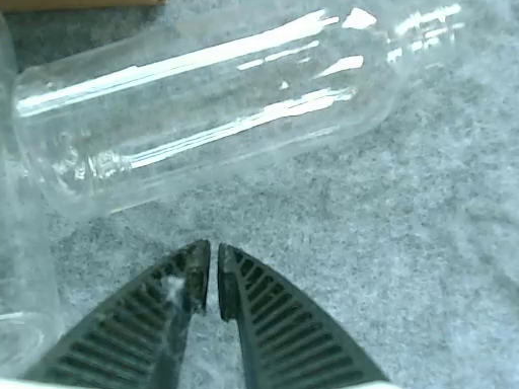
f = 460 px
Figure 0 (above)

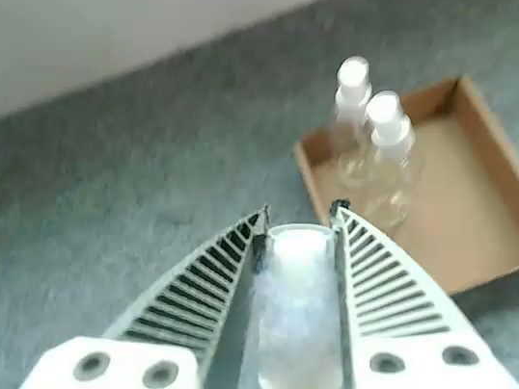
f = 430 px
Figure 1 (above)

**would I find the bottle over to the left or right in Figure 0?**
left

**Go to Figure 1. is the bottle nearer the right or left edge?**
right

